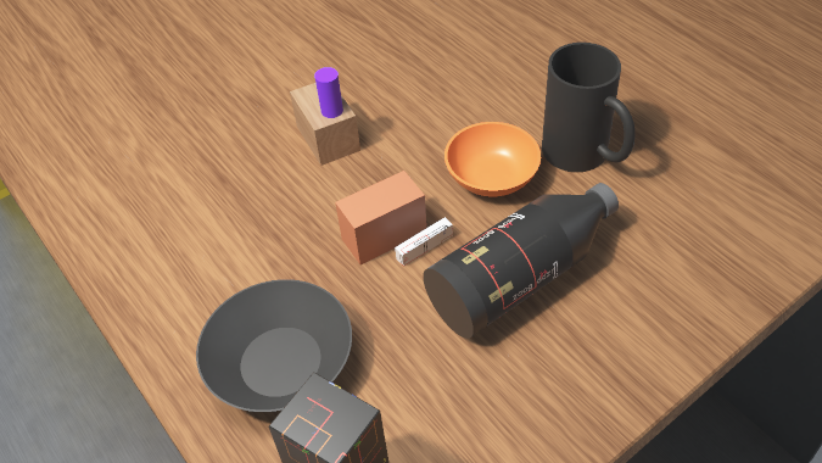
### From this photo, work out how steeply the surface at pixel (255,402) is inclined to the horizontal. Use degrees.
47°

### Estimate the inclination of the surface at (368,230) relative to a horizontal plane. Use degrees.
90°

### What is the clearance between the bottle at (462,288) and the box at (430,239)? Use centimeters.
4.3 cm

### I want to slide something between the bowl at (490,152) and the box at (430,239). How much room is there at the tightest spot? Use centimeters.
3.6 cm

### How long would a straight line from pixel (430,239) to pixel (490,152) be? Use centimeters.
13.1 cm

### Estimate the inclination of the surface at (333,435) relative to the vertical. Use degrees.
90°

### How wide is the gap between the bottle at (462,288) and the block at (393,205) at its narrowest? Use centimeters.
6.0 cm

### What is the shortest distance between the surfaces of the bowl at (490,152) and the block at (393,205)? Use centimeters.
4.4 cm

